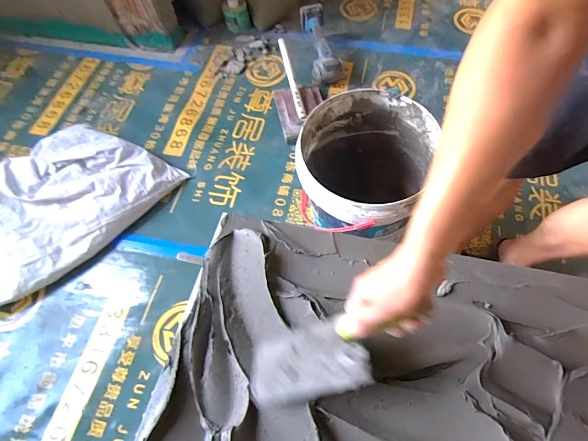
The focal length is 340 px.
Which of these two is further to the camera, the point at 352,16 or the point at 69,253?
the point at 352,16

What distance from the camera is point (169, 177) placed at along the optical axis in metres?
1.104

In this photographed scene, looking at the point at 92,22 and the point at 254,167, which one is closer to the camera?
the point at 254,167

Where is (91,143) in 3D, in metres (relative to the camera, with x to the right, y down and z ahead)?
(-0.600, -0.234, 1.120)

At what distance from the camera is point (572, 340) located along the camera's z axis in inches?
19.14

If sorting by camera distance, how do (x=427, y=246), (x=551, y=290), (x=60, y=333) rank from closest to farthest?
(x=427, y=246)
(x=551, y=290)
(x=60, y=333)

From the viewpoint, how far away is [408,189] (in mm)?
822

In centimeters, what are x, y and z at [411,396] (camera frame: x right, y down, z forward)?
(17.2, 25.4, 48.1)

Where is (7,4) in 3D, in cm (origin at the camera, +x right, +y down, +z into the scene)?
(-108.1, -82.8, 145.7)

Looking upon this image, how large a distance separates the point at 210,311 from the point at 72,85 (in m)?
1.189

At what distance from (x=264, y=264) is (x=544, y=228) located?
58.9 cm

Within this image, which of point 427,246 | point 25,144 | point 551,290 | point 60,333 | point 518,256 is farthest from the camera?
point 25,144

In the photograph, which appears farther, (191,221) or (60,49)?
(60,49)

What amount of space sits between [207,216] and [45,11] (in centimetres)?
119.6

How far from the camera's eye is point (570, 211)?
2.017 feet

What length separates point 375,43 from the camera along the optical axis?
1341 millimetres

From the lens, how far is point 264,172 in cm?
112.7

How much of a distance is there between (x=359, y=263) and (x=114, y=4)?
4.298ft

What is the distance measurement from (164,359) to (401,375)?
629mm

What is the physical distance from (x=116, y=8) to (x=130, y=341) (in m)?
1.138

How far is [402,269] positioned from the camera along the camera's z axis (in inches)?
13.84

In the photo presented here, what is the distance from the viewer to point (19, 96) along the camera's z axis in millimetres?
1341

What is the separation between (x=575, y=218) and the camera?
23.80 inches
